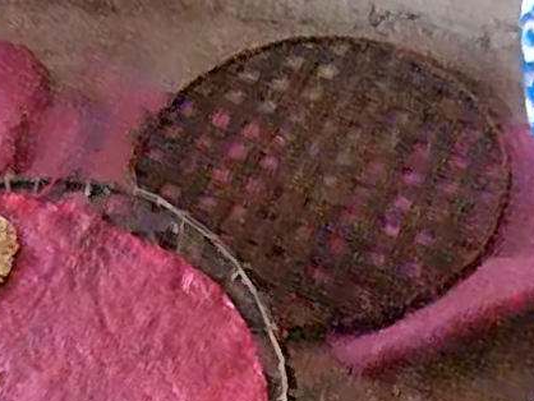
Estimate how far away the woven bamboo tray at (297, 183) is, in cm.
81.3
